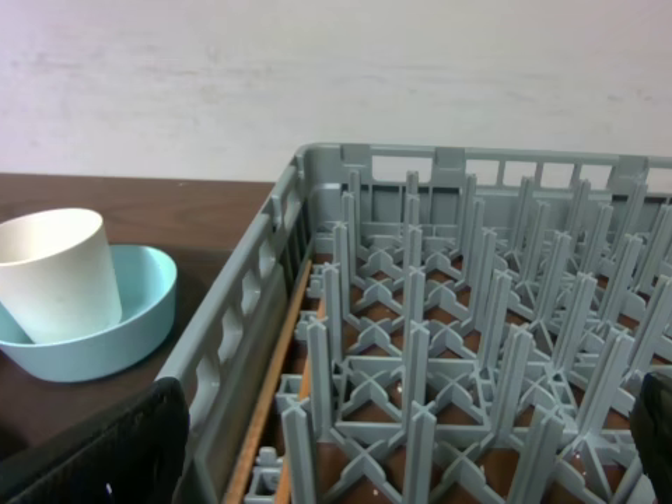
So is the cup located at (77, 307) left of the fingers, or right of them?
left
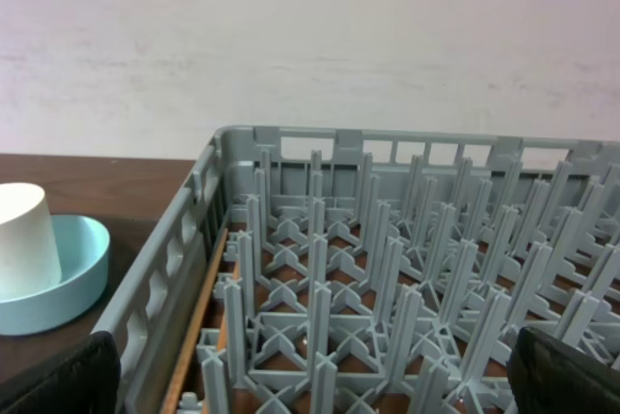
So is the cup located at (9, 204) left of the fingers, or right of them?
left
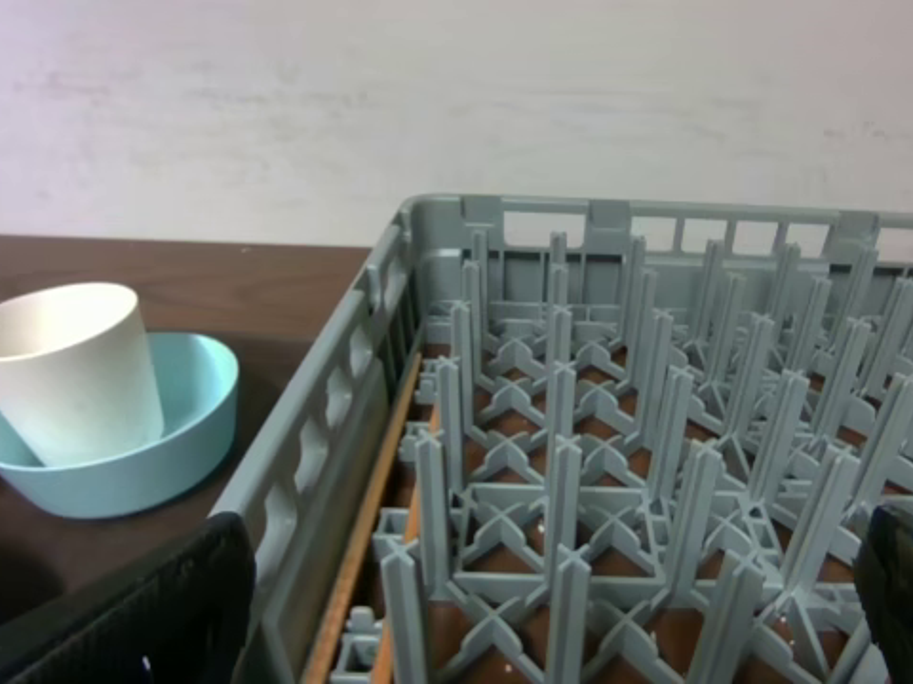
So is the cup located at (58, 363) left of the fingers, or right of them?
left
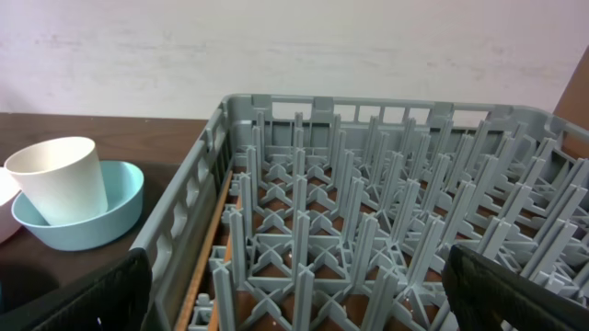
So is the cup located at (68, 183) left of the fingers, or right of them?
left
